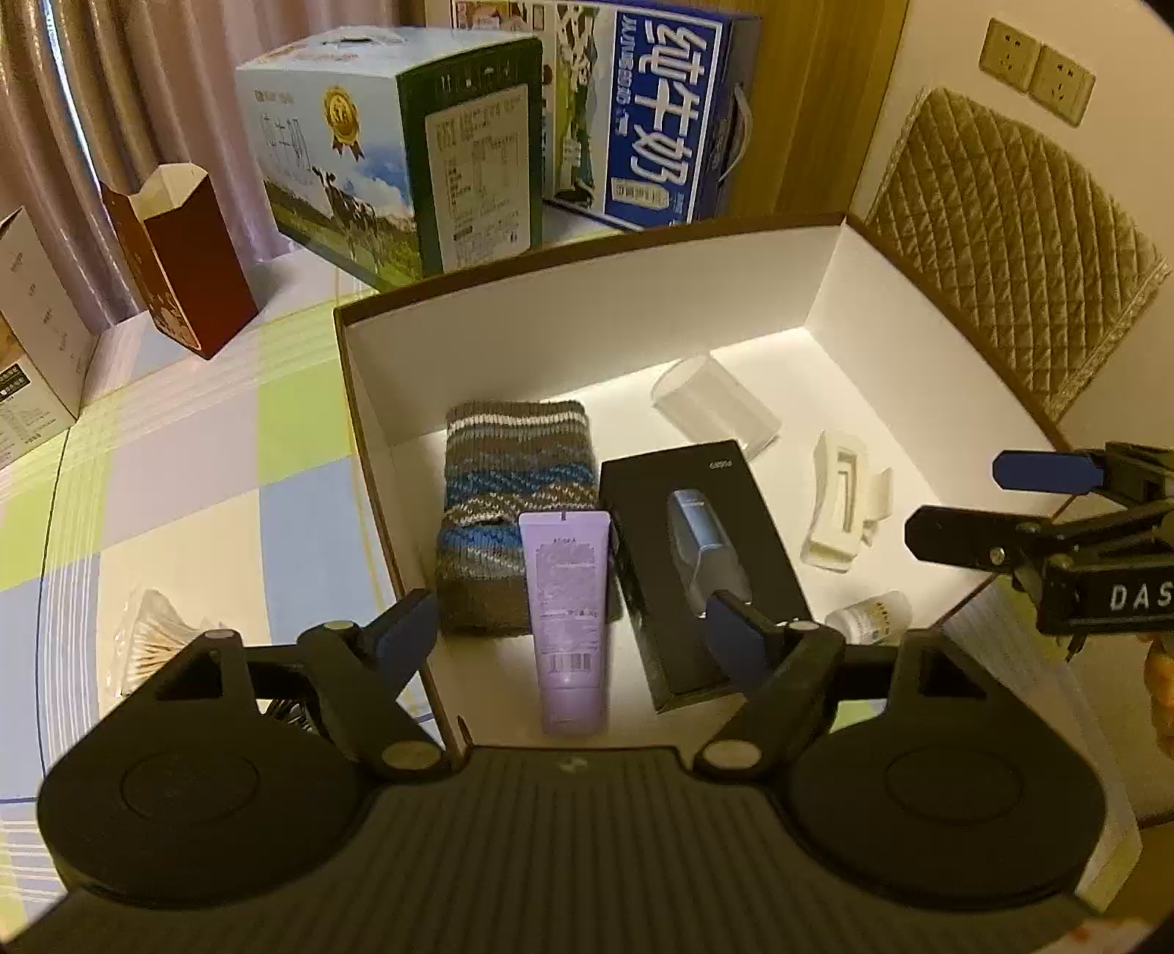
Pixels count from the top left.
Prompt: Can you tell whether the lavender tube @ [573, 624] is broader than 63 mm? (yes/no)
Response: no

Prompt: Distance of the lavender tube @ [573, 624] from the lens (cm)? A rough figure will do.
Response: That's 25 cm.

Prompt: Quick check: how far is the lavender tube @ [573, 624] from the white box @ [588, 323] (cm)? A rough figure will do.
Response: The distance is about 18 cm.

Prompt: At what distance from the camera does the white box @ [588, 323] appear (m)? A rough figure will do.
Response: About 0.32 m.

